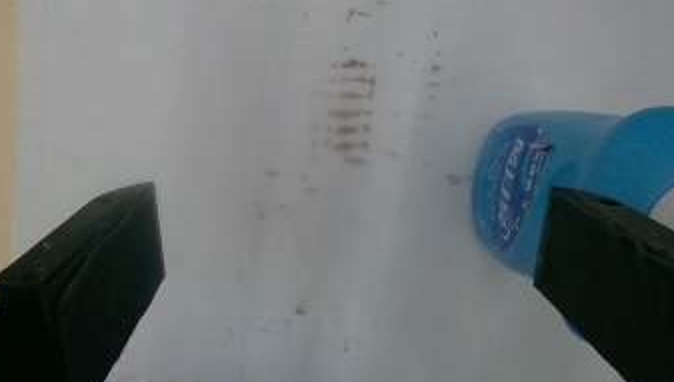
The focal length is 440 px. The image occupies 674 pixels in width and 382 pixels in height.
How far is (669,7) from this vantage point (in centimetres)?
27.5

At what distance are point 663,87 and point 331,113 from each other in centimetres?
20.8

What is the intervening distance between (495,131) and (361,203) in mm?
99

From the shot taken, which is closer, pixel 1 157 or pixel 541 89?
pixel 541 89

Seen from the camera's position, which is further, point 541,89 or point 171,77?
point 171,77

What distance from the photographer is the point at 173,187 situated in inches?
12.61

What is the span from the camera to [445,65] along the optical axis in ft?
0.954

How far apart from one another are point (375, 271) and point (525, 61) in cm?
17.2

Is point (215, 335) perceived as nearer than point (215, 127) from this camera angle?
No

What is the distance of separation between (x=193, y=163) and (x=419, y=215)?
16.8cm

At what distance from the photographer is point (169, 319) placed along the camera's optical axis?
0.335 meters

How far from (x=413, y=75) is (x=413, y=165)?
0.199 ft

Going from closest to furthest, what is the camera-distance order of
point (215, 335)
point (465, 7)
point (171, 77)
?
point (465, 7) → point (171, 77) → point (215, 335)

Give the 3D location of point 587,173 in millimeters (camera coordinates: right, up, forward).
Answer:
(78, 6, 141)

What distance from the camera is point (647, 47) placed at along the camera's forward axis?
0.915 feet

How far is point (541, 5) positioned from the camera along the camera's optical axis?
0.280m

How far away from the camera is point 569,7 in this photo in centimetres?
27.9

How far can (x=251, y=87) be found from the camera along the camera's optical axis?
305 millimetres

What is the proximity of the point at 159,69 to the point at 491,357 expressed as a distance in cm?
31.5

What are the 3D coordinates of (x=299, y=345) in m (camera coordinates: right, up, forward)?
(-0.029, -0.115, 0.327)

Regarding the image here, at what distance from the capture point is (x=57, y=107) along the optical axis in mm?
320

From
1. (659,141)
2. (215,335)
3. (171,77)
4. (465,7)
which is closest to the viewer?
(659,141)

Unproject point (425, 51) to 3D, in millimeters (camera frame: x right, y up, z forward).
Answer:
(58, 94, 291)
